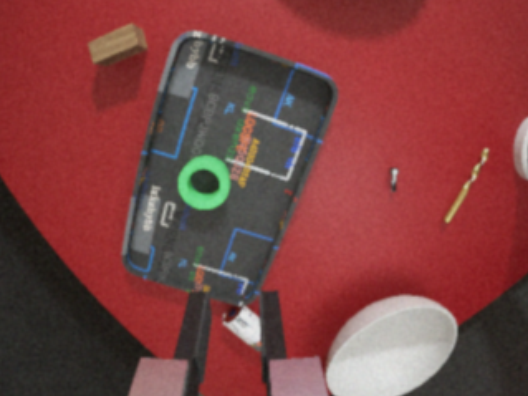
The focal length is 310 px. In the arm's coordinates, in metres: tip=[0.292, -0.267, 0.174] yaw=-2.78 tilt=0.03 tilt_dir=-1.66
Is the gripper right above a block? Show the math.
Block: pixel (118, 45)
Spot straight below the gripper: (239, 195)
Offset right in the image ≈ -0.102 m
Offset up in the image ≈ 0.155 m
Image right, in the arm's axes = (cos(yaw), sin(yaw)) = (cos(-2.78), sin(-2.78)) = (-0.935, -0.354)
Image up, in the arm's axes = (-sin(yaw), cos(yaw)) = (0.354, -0.935)
Move = offset right · image right + offset up · image up = -0.102 · (-0.935, -0.354) + 0.155 · (0.354, -0.935) = (0.150, -0.109) m
New position = tip + move = (0.292, -0.267) + (0.150, -0.109) = (0.442, -0.376) m
Length of the move = √(0.150² + (-0.109)²) = 0.185 m
Lined up (within 0.02 m)? 0.185 ≥ 0.02, so no
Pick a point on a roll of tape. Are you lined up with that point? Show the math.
Roll of tape: pixel (194, 194)
Spot straight below the gripper: (239, 195)
Offset right in the image ≈ -0.044 m
Offset up in the image ≈ 0.006 m
Image right, in the arm's axes = (cos(yaw), sin(yaw)) = (cos(-2.78), sin(-2.78)) = (-0.935, -0.354)
Image up, in the arm's axes = (-sin(yaw), cos(yaw)) = (0.354, -0.935)
Move = offset right · image right + offset up · image up = -0.044 · (-0.935, -0.354) + 0.006 · (0.354, -0.935) = (0.043, 0.010) m
New position = tip + move = (0.292, -0.267) + (0.043, 0.010) = (0.335, -0.257) m
Length of the move = √(0.043² + 0.010²) = 0.044 m
Lined up (within 0.02 m)? 0.044 ≥ 0.02, so no
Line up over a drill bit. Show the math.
Drill bit: pixel (465, 188)
Spot straight below the gripper: (239, 195)
Offset right in the image ≈ 0.270 m
Offset up in the image ≈ 0.008 m
Image right, in the arm's axes = (cos(yaw), sin(yaw)) = (cos(-2.78), sin(-2.78)) = (-0.935, -0.354)
Image up, in the arm's axes = (-sin(yaw), cos(yaw)) = (0.354, -0.935)
Move = offset right · image right + offset up · image up = 0.270 · (-0.935, -0.354) + 0.008 · (0.354, -0.935) = (-0.250, -0.103) m
New position = tip + move = (0.292, -0.267) + (-0.250, -0.103) = (0.042, -0.370) m
Length of the move = √((-0.250)² + (-0.103)²) = 0.270 m
Lined up before moving (within 0.02 m)? 0.270 ≥ 0.02, so no
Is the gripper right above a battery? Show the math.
Battery: pixel (244, 325)
Spot straight below the gripper: (239, 195)
Offset right in the image ≈ 0.000 m
Offset up in the image ≈ -0.147 m
Image right, in the arm's axes = (cos(yaw), sin(yaw)) = (cos(-2.78), sin(-2.78)) = (-0.935, -0.354)
Image up, in the arm's axes = (-sin(yaw), cos(yaw)) = (0.354, -0.935)
Move = offset right · image right + offset up · image up = 0.000 · (-0.935, -0.354) + (-0.147) · (0.354, -0.935) = (-0.052, 0.137) m
New position = tip + move = (0.292, -0.267) + (-0.052, 0.137) = (0.240, -0.130) m
Length of the move = √((-0.052)² + 0.137²) = 0.147 m
Lined up (within 0.02 m)? 0.147 ≥ 0.02, so no
